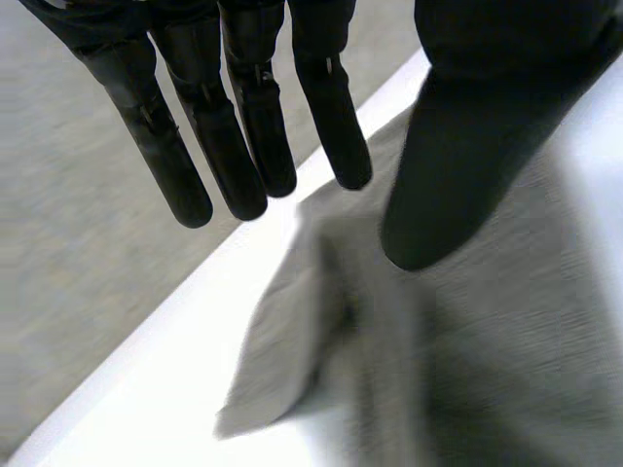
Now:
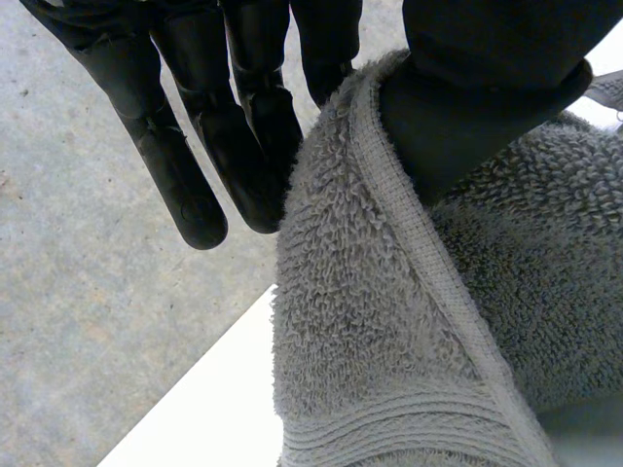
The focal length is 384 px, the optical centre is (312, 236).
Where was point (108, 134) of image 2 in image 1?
[60, 76]
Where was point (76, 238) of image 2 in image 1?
[29, 183]
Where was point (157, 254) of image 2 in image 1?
[115, 203]
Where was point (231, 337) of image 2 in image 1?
[190, 285]
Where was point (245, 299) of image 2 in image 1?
[205, 249]
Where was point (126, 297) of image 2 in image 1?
[83, 244]
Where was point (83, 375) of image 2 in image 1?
[41, 318]
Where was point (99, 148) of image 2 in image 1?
[51, 90]
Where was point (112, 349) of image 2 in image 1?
[70, 295]
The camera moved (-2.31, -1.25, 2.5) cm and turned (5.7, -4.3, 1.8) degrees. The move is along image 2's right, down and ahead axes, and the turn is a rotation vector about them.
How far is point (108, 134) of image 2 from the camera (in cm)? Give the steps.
Match in image 1: (60, 76)
Lens distortion: small
Corrected for the turn = (60, 76) rotated by (-5.7, 4.3, -1.8) degrees = (103, 132)
Disparity in x = 103 - 108 = -5 px, too small to triangulate
Depth ~ 61.4 cm
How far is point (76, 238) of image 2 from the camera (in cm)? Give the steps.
Match in image 1: (29, 183)
Lens distortion: small
Corrected for the turn = (29, 183) rotated by (-5.7, 4.3, -1.8) degrees = (72, 231)
Disparity in y = 231 - 238 = -7 px, too small to triangulate
Depth ~ 59.1 cm
